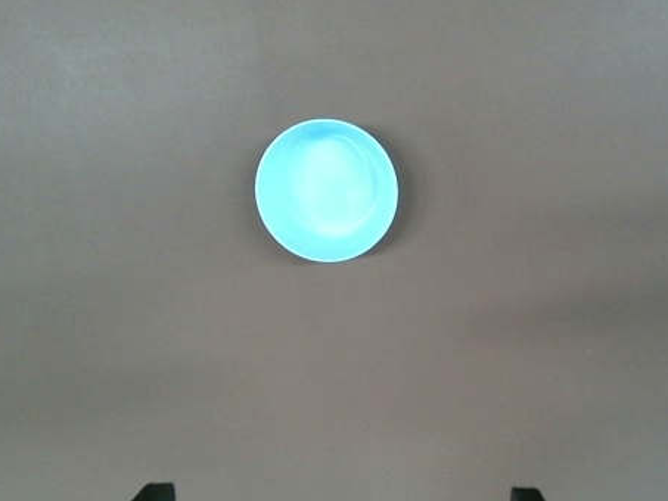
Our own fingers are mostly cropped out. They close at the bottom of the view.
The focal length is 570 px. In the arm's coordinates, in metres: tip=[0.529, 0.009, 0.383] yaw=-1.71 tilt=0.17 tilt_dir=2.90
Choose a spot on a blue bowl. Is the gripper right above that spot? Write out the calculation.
Blue bowl: at (328, 186)
Going straight down, the gripper lands at: (376, 241)
Offset right in the picture ≈ -0.043 m
Offset up in the picture ≈ 0.053 m
Picture right, in the arm's axes = (cos(yaw), sin(yaw)) = (cos(-1.71), sin(-1.71)) = (-0.139, -0.990)
Picture up, in the arm's axes = (-sin(yaw), cos(yaw)) = (0.990, -0.139)
Move = offset right × picture right + offset up × picture up = -0.043 × (-0.139, -0.990) + 0.053 × (0.990, -0.139) = (0.058, 0.035) m
Goal = tip + move = (0.529, 0.009) + (0.058, 0.035) = (0.587, 0.044) m
Distance to move = √(0.058² + 0.035²) = 0.068 m
Lined up (within 0.02 m)? 0.068 ≥ 0.02, so no
